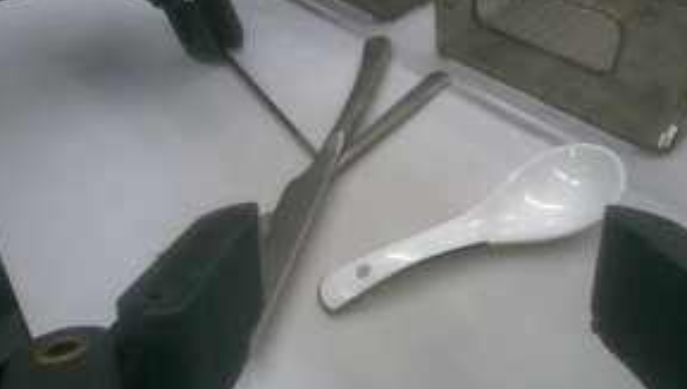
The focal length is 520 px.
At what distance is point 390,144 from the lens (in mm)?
269

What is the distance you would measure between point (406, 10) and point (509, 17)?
0.113 metres

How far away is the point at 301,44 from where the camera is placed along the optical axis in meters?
0.353

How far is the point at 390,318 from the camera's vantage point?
0.200 meters

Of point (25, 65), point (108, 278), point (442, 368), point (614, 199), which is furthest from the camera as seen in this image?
point (25, 65)

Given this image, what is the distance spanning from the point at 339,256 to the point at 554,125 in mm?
133

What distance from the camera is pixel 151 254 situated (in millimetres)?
241

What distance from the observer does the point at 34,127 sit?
0.324 m

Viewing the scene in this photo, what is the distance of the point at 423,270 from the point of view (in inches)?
8.39

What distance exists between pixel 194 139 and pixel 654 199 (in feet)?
0.773

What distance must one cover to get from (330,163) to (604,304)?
6.86 inches

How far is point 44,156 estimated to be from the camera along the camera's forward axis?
0.996ft

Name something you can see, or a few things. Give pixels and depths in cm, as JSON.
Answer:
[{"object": "white spoon", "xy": [485, 227], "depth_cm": 21.6}]

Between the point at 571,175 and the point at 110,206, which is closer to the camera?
the point at 571,175

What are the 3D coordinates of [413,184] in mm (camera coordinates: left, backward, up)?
(-34, -248, 4)

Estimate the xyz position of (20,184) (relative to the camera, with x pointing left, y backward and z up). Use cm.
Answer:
(17.2, -28.9, 0.5)

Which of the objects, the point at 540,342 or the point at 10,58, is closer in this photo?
the point at 540,342

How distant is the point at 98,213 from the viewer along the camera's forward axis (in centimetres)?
26.5
